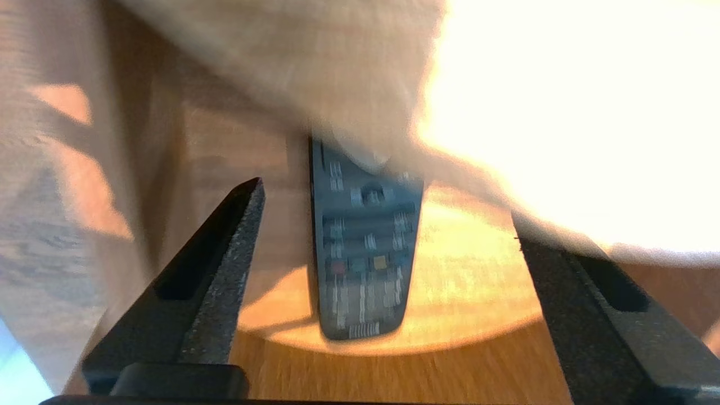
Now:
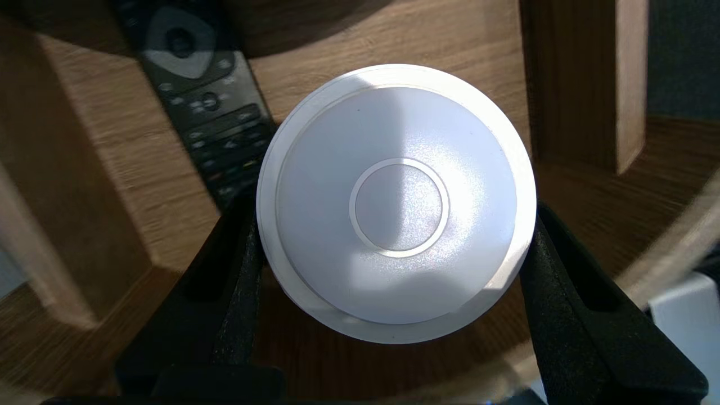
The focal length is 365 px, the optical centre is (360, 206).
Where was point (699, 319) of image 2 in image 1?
out of view
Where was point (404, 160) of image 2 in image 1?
out of view
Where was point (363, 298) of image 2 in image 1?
out of view
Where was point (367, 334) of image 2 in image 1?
out of view
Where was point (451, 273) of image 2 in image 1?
out of view
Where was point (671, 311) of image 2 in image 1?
out of view
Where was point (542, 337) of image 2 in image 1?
on the gripper
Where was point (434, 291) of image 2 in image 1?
out of view
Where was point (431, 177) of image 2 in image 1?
out of view
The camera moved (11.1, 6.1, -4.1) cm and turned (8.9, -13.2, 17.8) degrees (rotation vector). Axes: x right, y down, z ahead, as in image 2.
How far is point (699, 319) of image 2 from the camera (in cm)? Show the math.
Match in image 1: out of view, so can't triangulate
Depth ≈ 27.0 cm
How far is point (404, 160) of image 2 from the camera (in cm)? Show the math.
Match in image 1: out of view, so can't triangulate
Depth ≈ 8.7 cm
